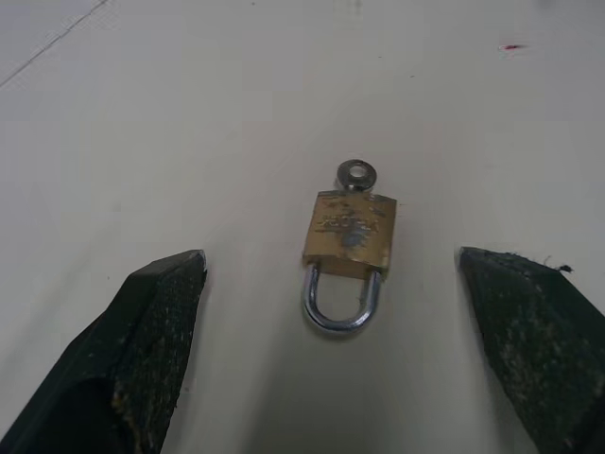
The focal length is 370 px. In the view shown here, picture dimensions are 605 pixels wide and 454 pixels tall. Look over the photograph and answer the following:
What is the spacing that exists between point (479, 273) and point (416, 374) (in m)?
0.03

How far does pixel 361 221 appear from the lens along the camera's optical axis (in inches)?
4.00

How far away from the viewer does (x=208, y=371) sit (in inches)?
3.74

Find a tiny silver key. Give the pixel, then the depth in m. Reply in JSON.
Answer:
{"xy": [356, 174], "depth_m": 0.116}

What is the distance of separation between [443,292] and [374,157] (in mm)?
50

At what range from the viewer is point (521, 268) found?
77 mm

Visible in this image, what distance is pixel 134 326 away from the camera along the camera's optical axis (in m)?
0.06

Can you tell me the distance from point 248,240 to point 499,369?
0.07 metres

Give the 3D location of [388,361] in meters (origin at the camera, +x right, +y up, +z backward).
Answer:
(0.021, -0.033, -0.092)

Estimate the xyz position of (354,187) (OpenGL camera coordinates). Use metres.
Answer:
(0.016, 0.012, -0.114)

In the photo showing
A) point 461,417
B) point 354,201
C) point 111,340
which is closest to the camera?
point 111,340

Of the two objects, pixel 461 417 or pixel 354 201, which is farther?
pixel 354 201

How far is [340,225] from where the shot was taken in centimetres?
10.2

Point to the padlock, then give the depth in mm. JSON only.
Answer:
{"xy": [349, 238], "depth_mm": 99}

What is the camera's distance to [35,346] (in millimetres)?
103

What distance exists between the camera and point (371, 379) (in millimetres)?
90

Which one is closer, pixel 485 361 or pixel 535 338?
pixel 535 338

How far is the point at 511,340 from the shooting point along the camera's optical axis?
0.249 feet

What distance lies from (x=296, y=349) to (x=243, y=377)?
1.5 centimetres
